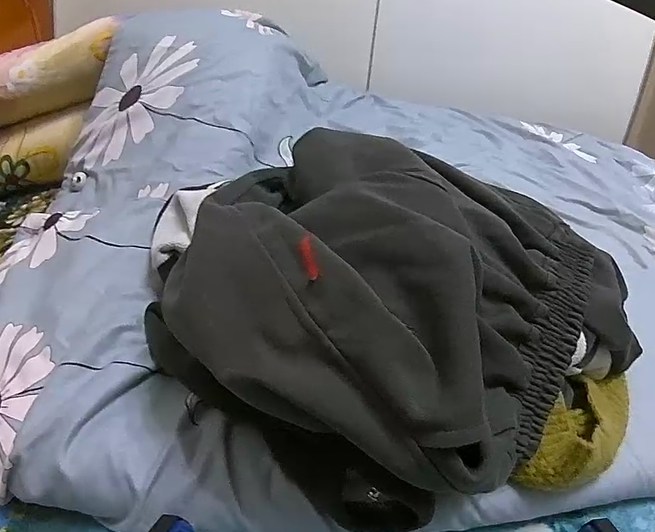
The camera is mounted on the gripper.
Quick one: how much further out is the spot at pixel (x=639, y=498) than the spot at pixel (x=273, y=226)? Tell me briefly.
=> The spot at pixel (x=639, y=498) is 4.1 centimeters farther back.
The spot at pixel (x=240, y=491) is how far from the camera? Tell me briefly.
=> It's about 27.8 centimeters away.
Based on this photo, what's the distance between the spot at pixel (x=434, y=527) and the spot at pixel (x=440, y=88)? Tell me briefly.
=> The distance is about 141.5 centimeters.
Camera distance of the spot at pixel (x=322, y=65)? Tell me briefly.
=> I'd estimate 138.2 centimeters.
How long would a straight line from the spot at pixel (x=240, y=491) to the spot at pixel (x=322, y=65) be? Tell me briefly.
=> About 136.6 centimeters, straight-line.
